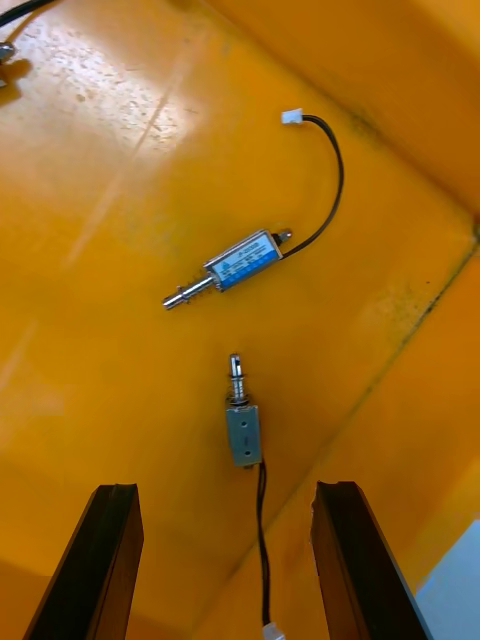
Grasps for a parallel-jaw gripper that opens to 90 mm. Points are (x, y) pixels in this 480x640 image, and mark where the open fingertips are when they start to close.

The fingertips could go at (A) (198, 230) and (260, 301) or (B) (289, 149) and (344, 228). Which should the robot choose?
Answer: A

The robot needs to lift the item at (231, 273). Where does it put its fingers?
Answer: [[205, 228], [247, 302]]

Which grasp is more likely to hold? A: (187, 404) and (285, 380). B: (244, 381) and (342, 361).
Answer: A

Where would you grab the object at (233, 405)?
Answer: [[199, 405], [276, 398]]

